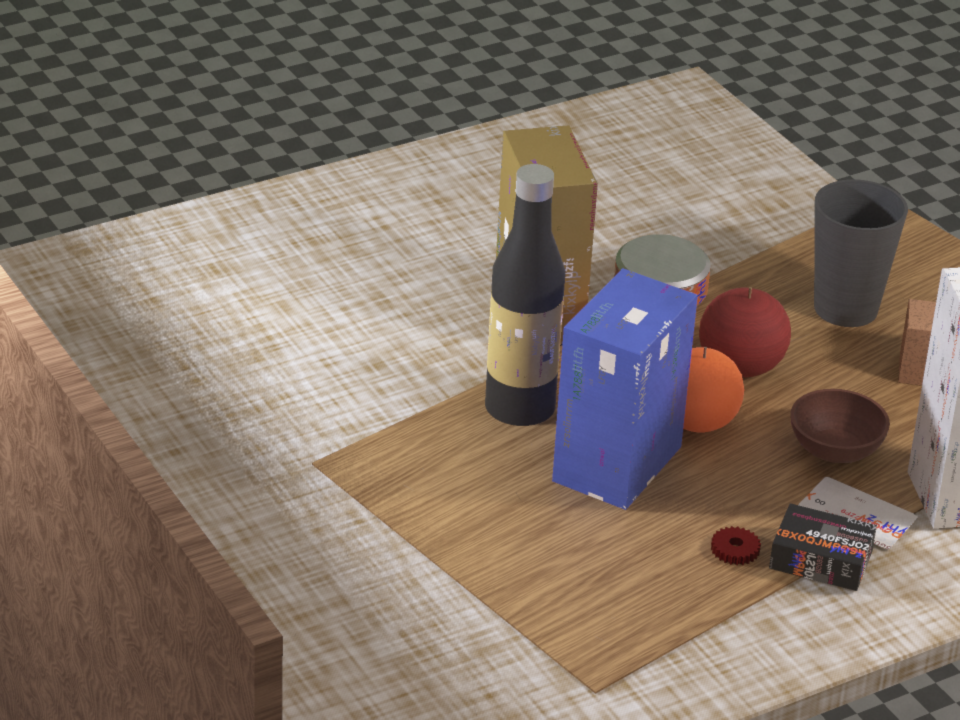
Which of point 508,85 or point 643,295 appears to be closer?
point 643,295

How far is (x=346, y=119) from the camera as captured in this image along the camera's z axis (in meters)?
4.36

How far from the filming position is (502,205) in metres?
2.47

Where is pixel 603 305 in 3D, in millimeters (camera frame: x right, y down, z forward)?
(98, -43, 2245)

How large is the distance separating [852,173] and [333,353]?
2.00 meters

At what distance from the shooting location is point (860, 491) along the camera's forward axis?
2.32m

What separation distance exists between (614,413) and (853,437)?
0.25 meters

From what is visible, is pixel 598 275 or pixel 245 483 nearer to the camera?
pixel 245 483

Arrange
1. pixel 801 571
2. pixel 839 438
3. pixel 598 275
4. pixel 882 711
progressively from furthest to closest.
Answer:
1. pixel 882 711
2. pixel 598 275
3. pixel 839 438
4. pixel 801 571

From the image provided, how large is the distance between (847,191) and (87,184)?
6.271ft

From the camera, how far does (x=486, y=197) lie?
2.66m

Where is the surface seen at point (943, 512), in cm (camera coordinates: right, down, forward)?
(37.3, 12.3, 227.3)

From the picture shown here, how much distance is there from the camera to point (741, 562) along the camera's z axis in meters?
2.23

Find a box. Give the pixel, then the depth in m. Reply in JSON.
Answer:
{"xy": [623, 387], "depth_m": 2.219}

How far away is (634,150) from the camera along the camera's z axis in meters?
2.74

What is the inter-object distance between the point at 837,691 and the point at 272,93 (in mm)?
2448

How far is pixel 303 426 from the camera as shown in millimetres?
2359

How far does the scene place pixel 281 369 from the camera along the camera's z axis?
95.38 inches
